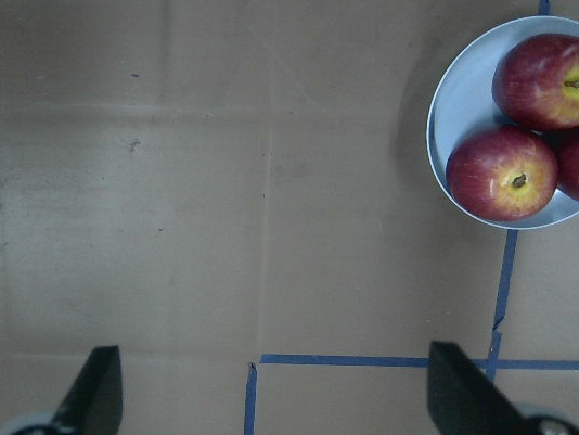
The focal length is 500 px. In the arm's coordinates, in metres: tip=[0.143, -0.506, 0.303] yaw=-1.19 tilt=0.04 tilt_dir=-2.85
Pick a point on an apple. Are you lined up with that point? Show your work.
Apple: at (503, 168)
Going straight down, the gripper lands at: (250, 193)
Offset right in the picture ≈ 0.196 m
Offset up in the picture ≈ 0.028 m
Picture right, in the arm's axes = (cos(yaw), sin(yaw)) = (cos(-1.19), sin(-1.19)) = (0.372, -0.928)
Picture up, in the arm's axes = (-sin(yaw), cos(yaw)) = (0.928, 0.372)
Move = offset right * picture right + offset up * picture up = 0.196 * (0.372, -0.928) + 0.028 * (0.928, 0.372) = (0.099, -0.171) m
New position = tip + move = (0.143, -0.506) + (0.099, -0.171) = (0.242, -0.677) m
Length of the move = sqrt(0.099^2 + (-0.171)^2) = 0.198 m
Lined up (within 0.02 m)? 0.198 >= 0.02, so no
